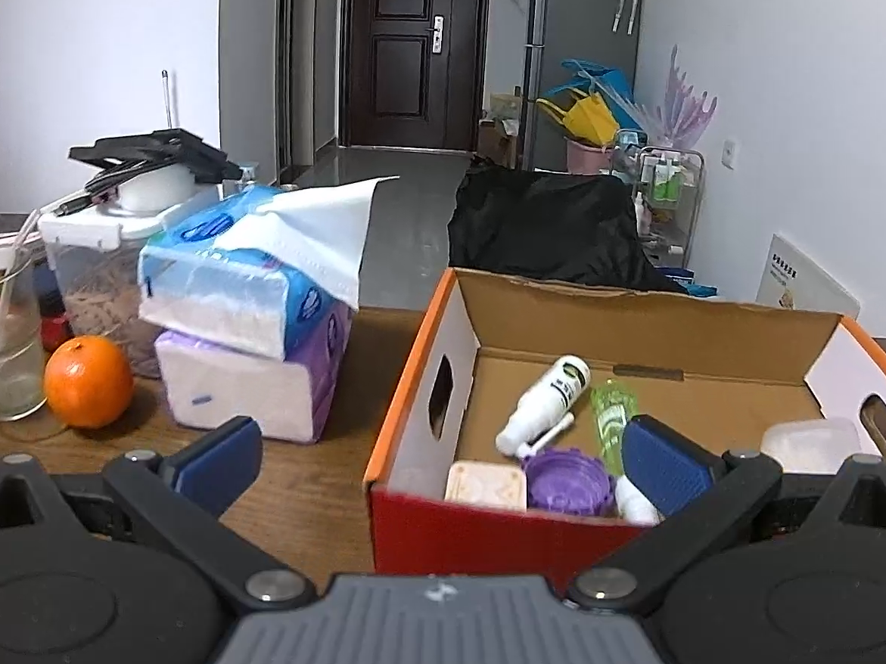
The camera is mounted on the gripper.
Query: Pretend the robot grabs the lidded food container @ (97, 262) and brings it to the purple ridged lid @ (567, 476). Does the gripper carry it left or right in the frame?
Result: right
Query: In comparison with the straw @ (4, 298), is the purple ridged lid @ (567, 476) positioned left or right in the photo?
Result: right
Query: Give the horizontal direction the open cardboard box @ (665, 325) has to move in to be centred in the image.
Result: left
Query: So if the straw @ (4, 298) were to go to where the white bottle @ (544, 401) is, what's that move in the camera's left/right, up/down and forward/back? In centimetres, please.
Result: 35.0 centimeters right / 6.2 centimeters down / 4.9 centimeters forward
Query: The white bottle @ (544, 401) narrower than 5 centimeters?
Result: yes
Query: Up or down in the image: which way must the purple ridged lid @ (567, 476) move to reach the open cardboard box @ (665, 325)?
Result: up
